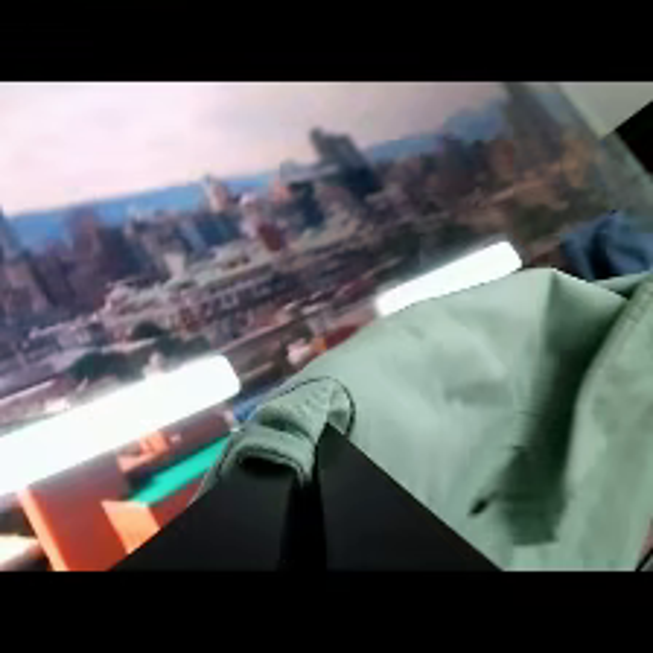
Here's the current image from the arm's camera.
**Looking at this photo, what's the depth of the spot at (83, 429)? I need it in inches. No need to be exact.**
20 inches

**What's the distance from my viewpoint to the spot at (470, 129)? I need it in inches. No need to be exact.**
38 inches

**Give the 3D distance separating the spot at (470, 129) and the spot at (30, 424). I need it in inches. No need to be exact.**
29 inches

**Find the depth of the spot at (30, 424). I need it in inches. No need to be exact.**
20 inches

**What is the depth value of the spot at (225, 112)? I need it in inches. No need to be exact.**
29 inches

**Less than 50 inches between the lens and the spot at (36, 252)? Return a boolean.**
true

